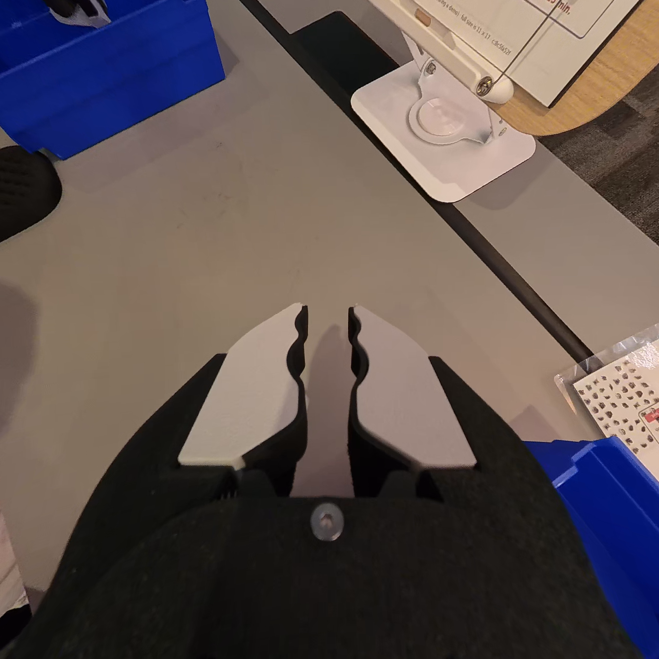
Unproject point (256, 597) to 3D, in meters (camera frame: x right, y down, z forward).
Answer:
(-0.011, 0.039, 0.040)

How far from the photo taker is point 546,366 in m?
0.30

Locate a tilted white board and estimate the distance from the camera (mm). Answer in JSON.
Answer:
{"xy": [517, 39], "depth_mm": 201}

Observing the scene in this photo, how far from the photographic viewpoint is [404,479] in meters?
0.06

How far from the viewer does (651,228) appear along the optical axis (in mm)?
1108

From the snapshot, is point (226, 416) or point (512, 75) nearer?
point (226, 416)

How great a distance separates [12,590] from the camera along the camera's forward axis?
1.060 feet

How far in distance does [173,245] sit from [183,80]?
0.25 m

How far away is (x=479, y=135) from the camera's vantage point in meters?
0.37

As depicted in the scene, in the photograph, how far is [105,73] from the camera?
13.25 inches

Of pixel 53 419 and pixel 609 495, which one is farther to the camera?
pixel 53 419

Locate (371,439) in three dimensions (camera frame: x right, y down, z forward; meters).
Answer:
(0.010, 0.027, 0.067)

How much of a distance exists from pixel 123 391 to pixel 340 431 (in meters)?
0.24

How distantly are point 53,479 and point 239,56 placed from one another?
0.61 metres

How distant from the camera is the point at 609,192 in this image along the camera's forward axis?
116.0 centimetres

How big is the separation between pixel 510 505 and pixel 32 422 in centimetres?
43.9

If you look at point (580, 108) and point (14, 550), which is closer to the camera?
point (580, 108)

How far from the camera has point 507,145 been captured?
36.5cm

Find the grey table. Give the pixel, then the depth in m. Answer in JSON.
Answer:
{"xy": [214, 249], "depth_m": 0.346}
